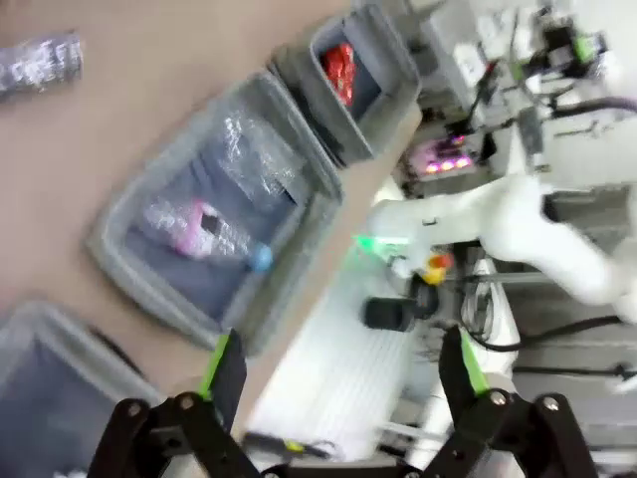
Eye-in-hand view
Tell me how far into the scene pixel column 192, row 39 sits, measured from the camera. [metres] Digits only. 0.414
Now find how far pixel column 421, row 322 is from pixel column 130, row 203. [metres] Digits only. 0.891
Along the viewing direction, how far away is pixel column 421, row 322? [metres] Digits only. 1.031
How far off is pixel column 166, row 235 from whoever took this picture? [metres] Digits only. 0.372
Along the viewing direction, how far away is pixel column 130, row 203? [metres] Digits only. 0.345
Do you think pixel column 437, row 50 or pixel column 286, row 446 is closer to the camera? pixel column 286, row 446
